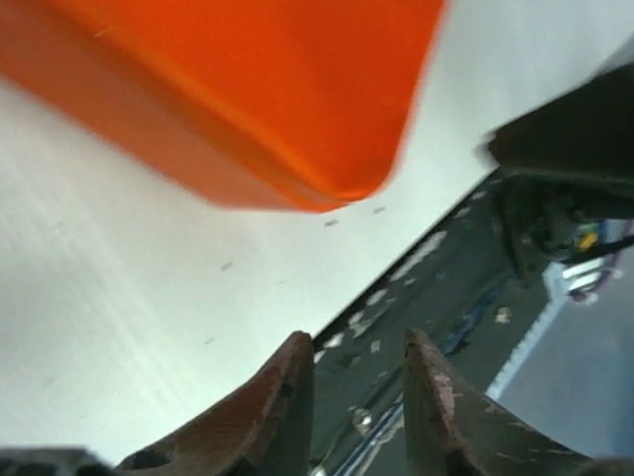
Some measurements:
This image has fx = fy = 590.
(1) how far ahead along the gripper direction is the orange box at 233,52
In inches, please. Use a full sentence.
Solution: In the gripper's forward direction, the gap from the tips to the orange box at 233,52 measures 2.3 in.
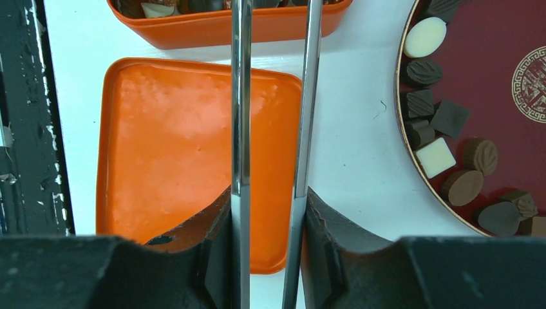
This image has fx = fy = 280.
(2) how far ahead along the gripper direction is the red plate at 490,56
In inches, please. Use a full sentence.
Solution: In the gripper's forward direction, the gap from the tips to the red plate at 490,56 measures 5.8 in.
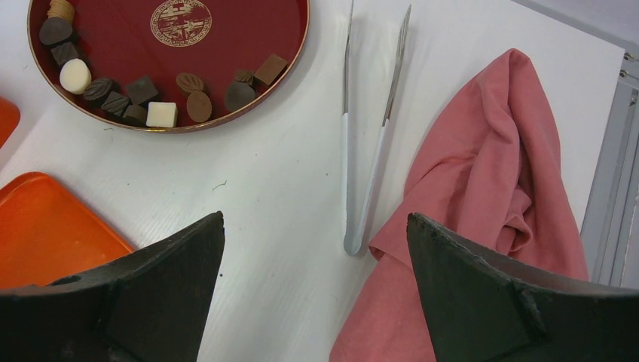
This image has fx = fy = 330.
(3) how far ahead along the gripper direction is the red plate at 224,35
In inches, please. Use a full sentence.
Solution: In the gripper's forward direction, the gap from the tips to the red plate at 224,35 measures 11.4 in.
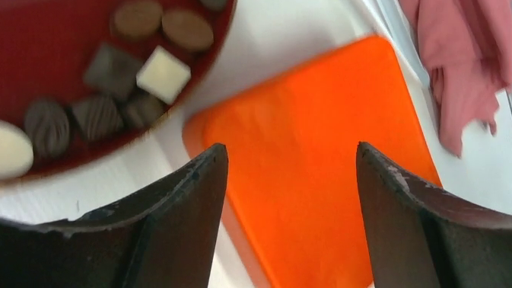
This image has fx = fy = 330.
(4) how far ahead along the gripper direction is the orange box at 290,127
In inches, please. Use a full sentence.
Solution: In the gripper's forward direction, the gap from the tips to the orange box at 290,127 measures 2.1 in.
